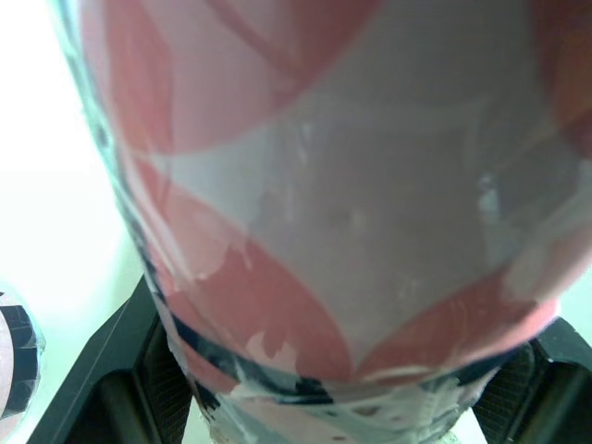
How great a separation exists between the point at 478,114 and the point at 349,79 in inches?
0.72

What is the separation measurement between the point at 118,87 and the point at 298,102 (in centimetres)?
2.8

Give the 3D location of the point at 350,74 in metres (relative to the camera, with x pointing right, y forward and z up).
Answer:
(0.007, 0.045, 0.018)

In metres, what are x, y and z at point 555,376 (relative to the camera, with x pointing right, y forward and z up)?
(0.044, 0.060, -0.026)

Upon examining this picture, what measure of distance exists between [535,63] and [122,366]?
7.7 centimetres

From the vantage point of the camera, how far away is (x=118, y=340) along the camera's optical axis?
0.210 ft

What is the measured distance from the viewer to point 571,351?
0.198ft

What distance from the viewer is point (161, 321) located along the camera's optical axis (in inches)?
2.67

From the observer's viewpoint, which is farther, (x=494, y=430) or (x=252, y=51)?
(x=494, y=430)

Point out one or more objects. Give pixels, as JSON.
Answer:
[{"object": "tube", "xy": [325, 184]}]

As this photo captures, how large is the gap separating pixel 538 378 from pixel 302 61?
65 millimetres

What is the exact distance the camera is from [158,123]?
0.173 ft

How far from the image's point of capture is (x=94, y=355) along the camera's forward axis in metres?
0.062

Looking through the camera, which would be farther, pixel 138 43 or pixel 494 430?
pixel 494 430

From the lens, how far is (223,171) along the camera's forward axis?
0.052 meters

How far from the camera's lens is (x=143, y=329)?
6.6 cm

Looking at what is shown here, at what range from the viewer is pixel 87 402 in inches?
2.27
